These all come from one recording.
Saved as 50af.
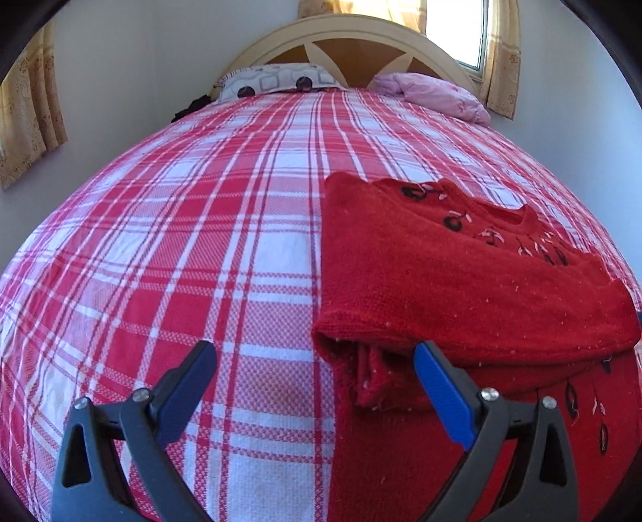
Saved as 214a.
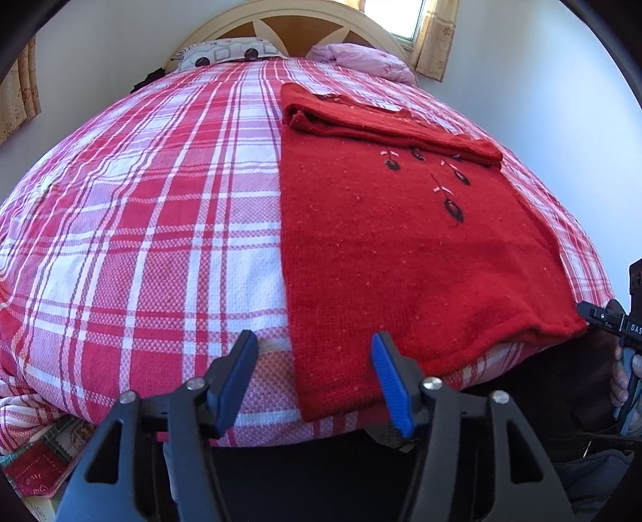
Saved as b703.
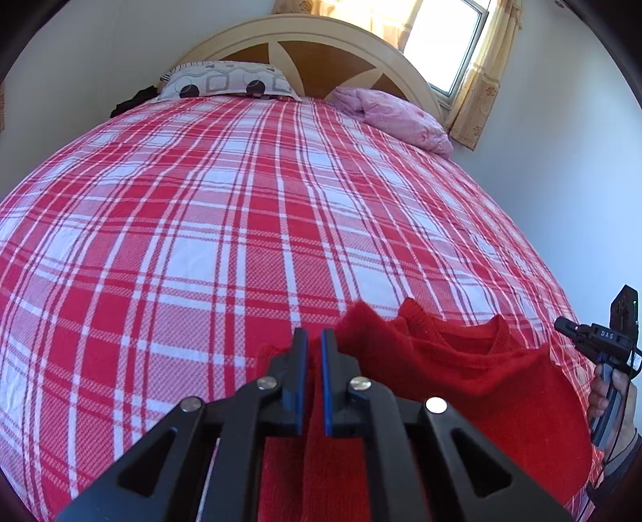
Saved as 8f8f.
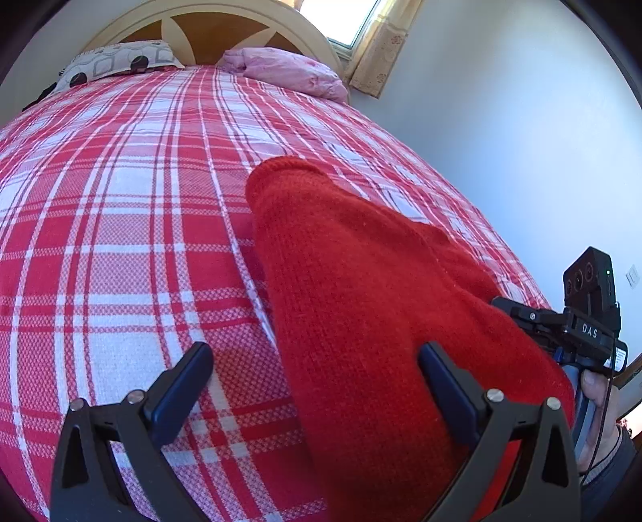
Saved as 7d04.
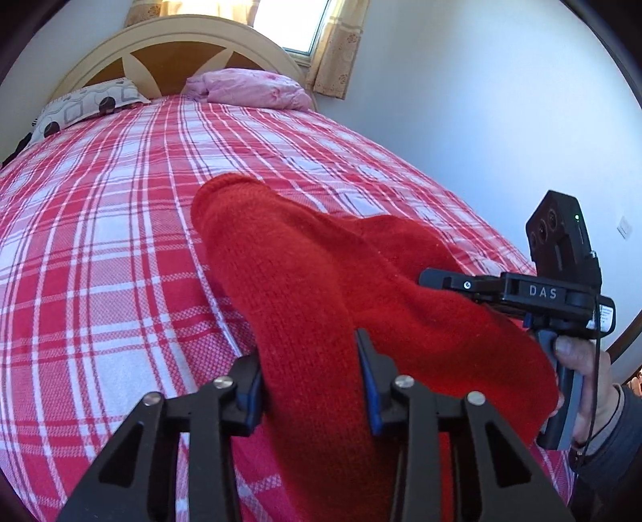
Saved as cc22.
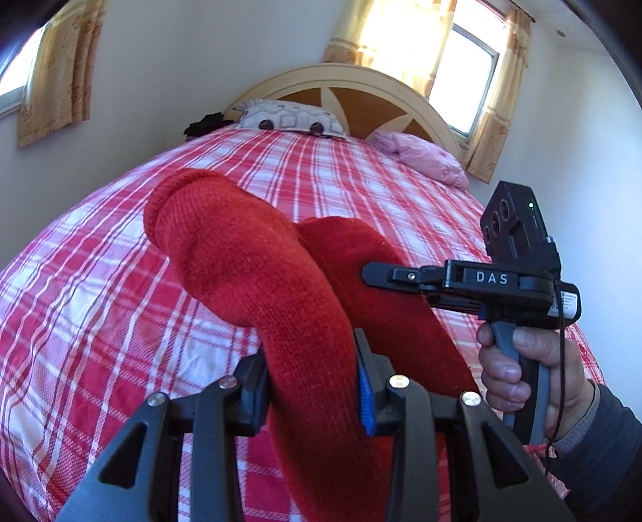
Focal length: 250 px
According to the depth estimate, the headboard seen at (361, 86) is 125 cm from the camera.
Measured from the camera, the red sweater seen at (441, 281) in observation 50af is 13 cm away.
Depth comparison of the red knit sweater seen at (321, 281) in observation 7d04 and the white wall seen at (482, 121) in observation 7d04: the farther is the white wall.
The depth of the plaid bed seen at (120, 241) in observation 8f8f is 12 cm.
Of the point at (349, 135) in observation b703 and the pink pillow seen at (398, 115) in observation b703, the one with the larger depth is the pink pillow seen at (398, 115) in observation b703.
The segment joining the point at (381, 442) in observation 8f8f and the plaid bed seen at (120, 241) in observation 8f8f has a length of 18 cm.
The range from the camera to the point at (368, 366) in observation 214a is 12 cm.
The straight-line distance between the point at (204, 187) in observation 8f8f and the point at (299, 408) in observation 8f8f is 19 cm.
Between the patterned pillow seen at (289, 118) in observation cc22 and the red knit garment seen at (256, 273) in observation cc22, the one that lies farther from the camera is the patterned pillow.
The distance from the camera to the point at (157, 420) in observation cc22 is 5 cm.
